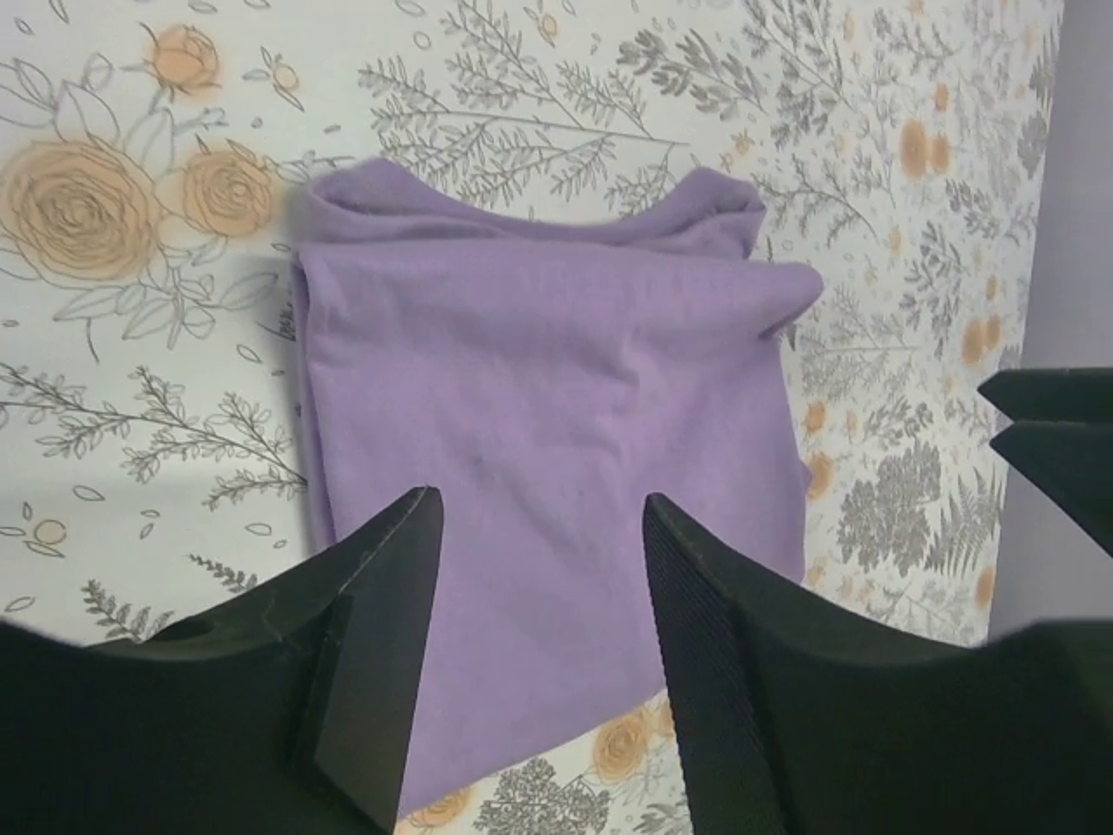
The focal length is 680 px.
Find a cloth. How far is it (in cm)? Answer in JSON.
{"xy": [508, 364], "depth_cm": 25.7}
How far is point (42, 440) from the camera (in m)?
0.192
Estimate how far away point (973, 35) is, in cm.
50.5
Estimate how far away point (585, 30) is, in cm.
29.1
